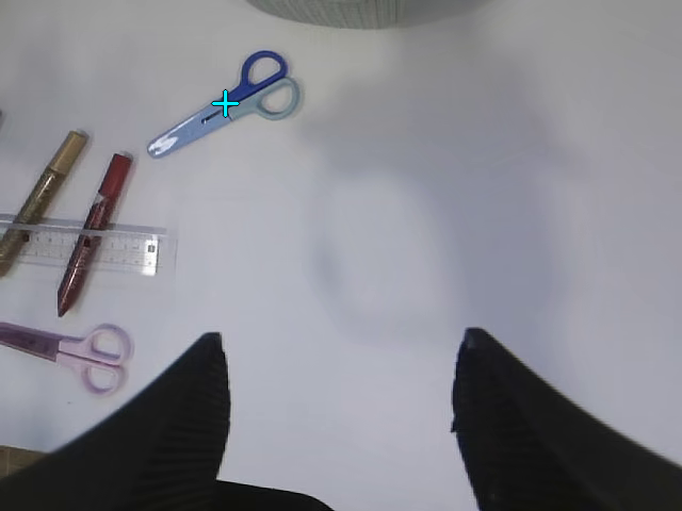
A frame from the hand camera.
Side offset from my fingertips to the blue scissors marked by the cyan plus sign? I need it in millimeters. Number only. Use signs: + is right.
-78
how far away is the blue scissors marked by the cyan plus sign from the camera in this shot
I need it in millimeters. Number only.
388
